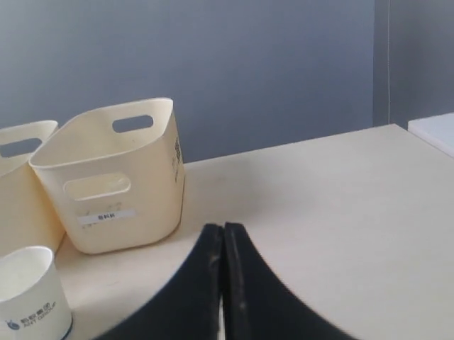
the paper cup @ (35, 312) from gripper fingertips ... 0.292m
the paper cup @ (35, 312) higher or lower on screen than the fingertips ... lower
